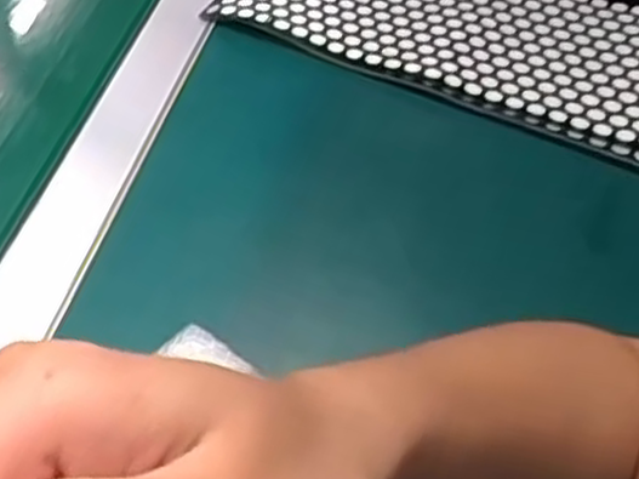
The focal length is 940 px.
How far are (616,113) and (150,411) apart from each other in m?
0.457

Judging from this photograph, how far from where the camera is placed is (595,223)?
20.92 inches

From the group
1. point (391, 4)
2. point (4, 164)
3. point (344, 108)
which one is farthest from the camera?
point (391, 4)

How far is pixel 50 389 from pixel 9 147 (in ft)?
1.308

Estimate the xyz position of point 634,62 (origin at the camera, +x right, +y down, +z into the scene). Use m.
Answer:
(0.190, -0.107, 0.572)

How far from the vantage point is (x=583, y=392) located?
307 mm

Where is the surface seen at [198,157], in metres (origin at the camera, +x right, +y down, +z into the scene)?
(-0.073, -0.050, 0.564)

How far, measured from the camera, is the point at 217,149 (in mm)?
559

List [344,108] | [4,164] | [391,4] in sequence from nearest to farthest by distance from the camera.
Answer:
1. [4,164]
2. [344,108]
3. [391,4]

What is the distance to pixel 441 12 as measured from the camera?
60.1 cm

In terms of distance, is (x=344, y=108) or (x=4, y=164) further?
(x=344, y=108)

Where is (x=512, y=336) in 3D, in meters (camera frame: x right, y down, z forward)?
(0.063, 0.031, 0.314)

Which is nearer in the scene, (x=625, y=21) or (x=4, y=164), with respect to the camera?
(x=4, y=164)

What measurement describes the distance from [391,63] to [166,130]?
14.1 cm

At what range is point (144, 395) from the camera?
0.454 feet

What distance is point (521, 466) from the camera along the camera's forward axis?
0.278 m

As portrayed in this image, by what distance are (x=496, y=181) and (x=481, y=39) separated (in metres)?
0.099

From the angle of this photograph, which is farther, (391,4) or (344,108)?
(391,4)

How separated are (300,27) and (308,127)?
7.2 cm

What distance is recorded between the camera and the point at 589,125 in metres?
0.534

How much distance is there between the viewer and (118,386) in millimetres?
137

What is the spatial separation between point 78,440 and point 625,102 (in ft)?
1.569

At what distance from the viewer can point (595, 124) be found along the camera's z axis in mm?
535
